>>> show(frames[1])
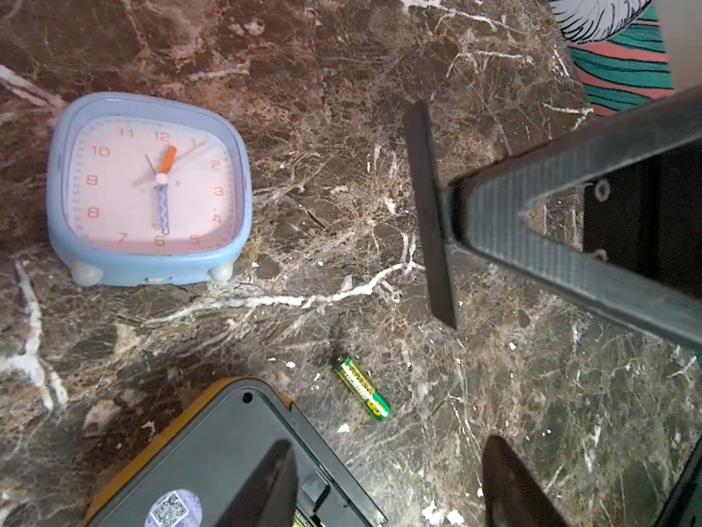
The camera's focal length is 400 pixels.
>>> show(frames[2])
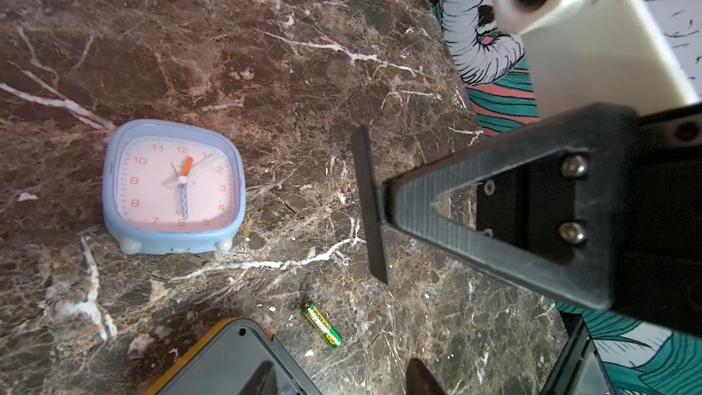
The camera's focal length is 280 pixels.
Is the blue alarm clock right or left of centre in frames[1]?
Left.
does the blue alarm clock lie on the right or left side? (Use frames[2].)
Left.
